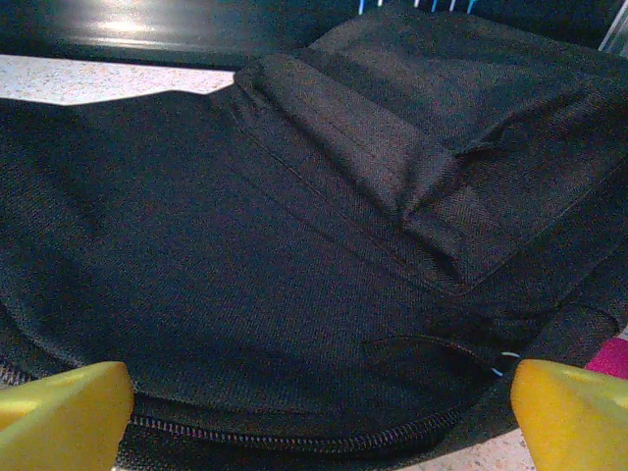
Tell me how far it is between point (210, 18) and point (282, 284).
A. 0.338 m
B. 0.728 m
A
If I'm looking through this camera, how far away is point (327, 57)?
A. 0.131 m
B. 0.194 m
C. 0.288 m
C
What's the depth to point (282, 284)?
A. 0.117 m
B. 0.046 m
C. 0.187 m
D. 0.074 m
C
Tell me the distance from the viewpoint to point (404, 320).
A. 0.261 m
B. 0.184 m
B
